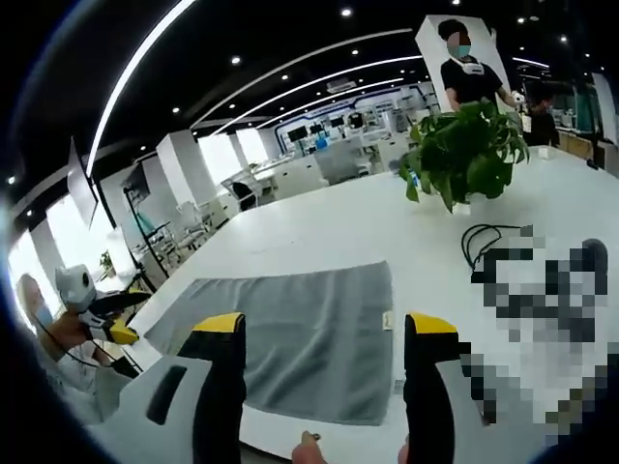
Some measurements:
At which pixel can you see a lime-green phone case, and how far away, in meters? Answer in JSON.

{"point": null, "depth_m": null}

What is the depth value of the point at (387, 326) in meters? Answer in JSON.

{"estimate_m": 0.30}

Say which is more distant from the camera: the point at (227, 148) or the point at (228, 62). Answer in JSON.

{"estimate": "point at (227, 148)"}

